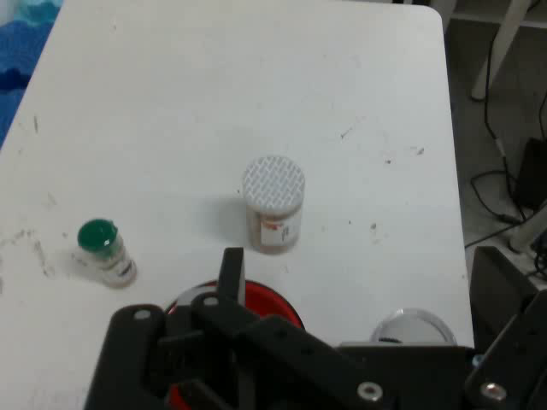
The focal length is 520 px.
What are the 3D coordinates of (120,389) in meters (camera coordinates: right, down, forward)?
(-0.030, 0.036, 0.102)

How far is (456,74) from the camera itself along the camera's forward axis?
148.7cm

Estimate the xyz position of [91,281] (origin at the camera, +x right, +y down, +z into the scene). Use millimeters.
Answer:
(-209, 89, 597)

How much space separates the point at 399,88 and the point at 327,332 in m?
0.372

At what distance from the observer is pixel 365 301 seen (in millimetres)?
588

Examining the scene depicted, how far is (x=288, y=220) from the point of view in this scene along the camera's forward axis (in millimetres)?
541

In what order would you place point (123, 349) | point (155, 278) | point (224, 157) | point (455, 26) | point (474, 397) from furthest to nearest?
1. point (455, 26)
2. point (224, 157)
3. point (155, 278)
4. point (123, 349)
5. point (474, 397)

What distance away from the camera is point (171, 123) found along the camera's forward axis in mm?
709

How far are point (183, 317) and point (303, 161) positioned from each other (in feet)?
1.810

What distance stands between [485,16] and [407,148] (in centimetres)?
79.7

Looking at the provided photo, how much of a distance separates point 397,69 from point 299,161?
0.218 metres

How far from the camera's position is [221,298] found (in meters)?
0.140

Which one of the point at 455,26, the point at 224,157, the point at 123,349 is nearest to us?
the point at 123,349

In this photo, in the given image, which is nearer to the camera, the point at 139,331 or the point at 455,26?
the point at 139,331

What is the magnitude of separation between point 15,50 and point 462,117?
1.087m

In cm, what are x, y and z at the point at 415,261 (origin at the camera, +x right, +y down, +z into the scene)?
(16.7, 6.8, 61.2)

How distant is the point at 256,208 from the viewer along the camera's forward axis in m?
0.518

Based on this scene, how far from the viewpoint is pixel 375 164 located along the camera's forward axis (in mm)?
679

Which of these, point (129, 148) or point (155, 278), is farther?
point (129, 148)

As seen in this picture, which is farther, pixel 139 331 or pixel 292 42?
pixel 292 42

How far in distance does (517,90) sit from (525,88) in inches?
0.98

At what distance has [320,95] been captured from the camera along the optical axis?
2.411ft

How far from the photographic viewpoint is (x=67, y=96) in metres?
0.732
